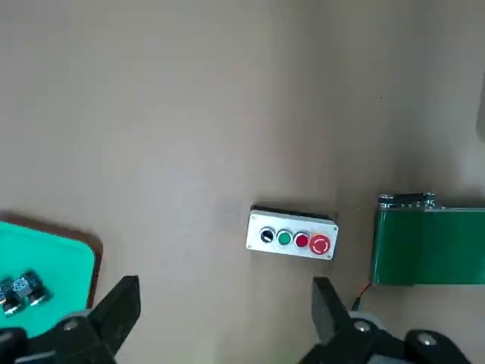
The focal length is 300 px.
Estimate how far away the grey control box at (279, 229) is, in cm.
58.0
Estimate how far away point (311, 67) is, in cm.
56.9
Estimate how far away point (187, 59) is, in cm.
56.7
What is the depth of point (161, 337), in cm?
67.9
